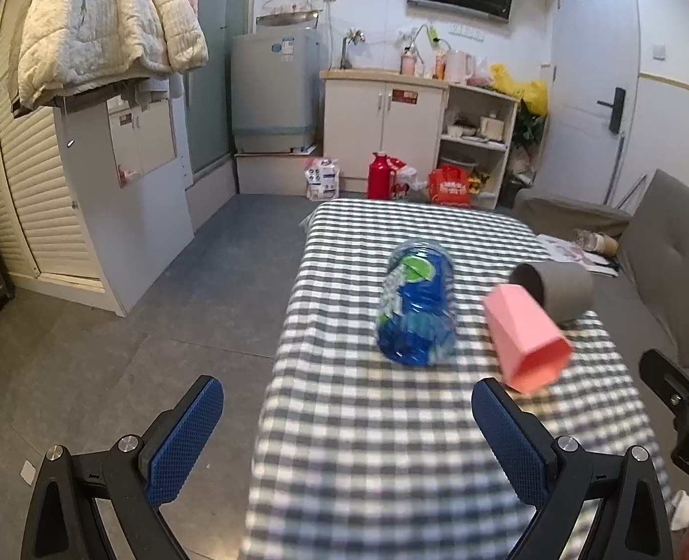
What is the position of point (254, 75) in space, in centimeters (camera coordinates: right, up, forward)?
(-52.7, 120.4, 142.7)

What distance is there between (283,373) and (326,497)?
10.8 centimetres

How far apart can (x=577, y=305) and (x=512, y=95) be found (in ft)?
6.329

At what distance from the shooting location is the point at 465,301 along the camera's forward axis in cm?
32.3

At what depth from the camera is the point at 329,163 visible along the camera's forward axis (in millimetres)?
1718

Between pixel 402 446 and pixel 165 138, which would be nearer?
pixel 402 446

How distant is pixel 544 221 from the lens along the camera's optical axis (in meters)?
0.909

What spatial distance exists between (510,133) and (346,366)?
201.5cm

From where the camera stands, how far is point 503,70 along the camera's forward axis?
1.515 metres

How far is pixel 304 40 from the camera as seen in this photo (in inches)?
51.54

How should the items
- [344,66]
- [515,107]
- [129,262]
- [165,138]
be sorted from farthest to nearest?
[344,66] > [515,107] > [165,138] > [129,262]

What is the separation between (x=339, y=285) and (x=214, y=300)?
0.868 meters

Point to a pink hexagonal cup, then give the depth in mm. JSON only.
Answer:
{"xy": [525, 342], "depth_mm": 204}

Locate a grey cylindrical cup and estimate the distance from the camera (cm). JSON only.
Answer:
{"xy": [552, 288], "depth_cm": 24.9}

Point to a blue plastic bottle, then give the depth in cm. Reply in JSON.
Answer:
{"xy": [417, 308], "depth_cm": 22.1}

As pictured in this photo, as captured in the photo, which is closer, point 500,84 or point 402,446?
point 402,446

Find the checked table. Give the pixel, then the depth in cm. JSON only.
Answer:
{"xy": [382, 448], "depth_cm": 19.0}

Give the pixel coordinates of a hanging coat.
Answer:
(111, 54)

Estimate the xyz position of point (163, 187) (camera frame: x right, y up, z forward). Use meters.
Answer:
(-0.789, 0.413, 1.114)

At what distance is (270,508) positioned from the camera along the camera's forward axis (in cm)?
15.0

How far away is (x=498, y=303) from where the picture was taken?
26.0 cm

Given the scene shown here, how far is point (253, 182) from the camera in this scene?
1.868 meters
